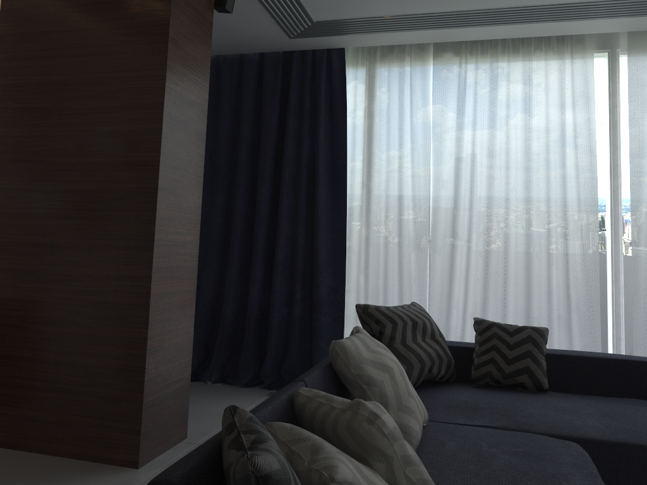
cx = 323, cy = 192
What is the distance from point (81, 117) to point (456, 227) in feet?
8.18

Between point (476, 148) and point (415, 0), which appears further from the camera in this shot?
point (476, 148)

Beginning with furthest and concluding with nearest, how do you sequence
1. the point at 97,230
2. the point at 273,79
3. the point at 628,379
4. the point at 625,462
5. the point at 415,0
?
the point at 273,79
the point at 415,0
the point at 628,379
the point at 97,230
the point at 625,462

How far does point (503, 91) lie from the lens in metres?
4.00

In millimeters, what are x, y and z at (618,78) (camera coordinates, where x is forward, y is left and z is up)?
(3871, -2045, 792)

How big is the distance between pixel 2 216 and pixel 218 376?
2021 millimetres

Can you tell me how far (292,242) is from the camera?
4.18 meters

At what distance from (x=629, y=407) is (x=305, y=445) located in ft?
7.19

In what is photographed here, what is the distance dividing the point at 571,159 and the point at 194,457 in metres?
3.45

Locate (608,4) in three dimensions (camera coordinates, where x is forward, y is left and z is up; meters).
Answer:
(3.33, -1.70, 1.13)

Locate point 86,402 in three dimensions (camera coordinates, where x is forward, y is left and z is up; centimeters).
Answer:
(264, 112, -99)

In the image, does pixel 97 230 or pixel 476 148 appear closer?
pixel 97 230

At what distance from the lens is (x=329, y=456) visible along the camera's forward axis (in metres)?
1.13

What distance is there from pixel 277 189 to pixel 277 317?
0.97m

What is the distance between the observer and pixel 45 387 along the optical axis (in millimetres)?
2704

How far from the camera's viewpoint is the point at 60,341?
271cm

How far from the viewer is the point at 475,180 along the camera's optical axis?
397 cm

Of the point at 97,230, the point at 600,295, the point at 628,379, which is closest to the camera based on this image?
the point at 97,230

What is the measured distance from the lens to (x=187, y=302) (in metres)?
2.97

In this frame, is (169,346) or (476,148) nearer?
(169,346)

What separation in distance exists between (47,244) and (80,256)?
20 cm

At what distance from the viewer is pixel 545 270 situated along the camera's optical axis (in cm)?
378

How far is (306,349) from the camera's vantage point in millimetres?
4123
